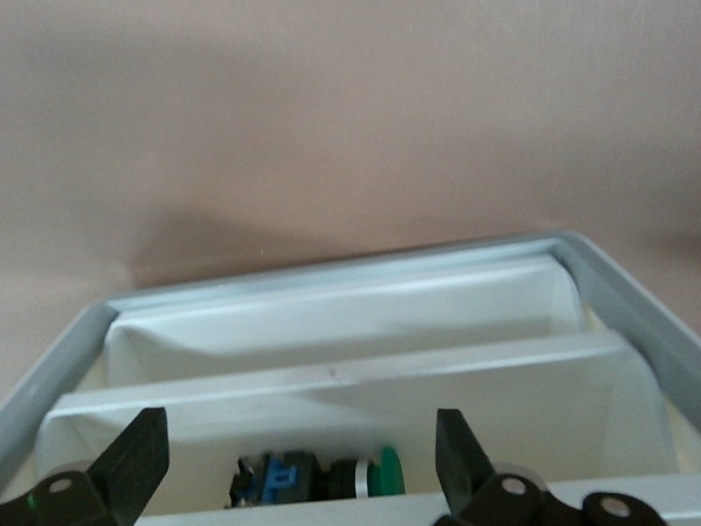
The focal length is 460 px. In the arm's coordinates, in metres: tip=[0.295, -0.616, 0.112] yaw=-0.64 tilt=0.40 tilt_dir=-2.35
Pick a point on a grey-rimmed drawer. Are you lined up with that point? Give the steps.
Grey-rimmed drawer: pixel (340, 274)
Spot straight below the gripper: (309, 379)
Error right in the image ≈ 0.011 m
Error up in the image ≈ 0.009 m
Image right, in the arm's axes = (cos(yaw), sin(yaw)) = (cos(-0.64), sin(-0.64)) = (0.802, -0.597)
Image up, in the arm's axes = (-sin(yaw), cos(yaw)) = (0.597, 0.802)
Move = error right × image right + error up × image up = 0.011 × (0.802, -0.597) + 0.009 × (0.597, 0.802) = (0.014, 0.001) m
Target = tip + move = (0.295, -0.616) + (0.014, 0.001) = (0.309, -0.615) m
Length of the move = √(0.014² + 0.001²) = 0.014 m
Lined up (within 0.02 m)? 0.014 < 0.02, so yes
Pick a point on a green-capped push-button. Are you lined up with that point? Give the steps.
Green-capped push-button: pixel (321, 475)
Spot straight below the gripper: (309, 379)
Error right in the image ≈ 0.005 m
Error up in the image ≈ -0.051 m
Image right, in the arm's axes = (cos(yaw), sin(yaw)) = (cos(-0.64), sin(-0.64)) = (0.802, -0.597)
Image up, in the arm's axes = (-sin(yaw), cos(yaw)) = (0.597, 0.802)
Move = error right × image right + error up × image up = 0.005 × (0.802, -0.597) + (-0.051) × (0.597, 0.802) = (-0.026, -0.044) m
Target = tip + move = (0.295, -0.616) + (-0.026, -0.044) = (0.269, -0.660) m
Length of the move = √((-0.026)² + (-0.044)²) = 0.051 m
Lined up (within 0.02 m)? 0.051 ≥ 0.02, so no
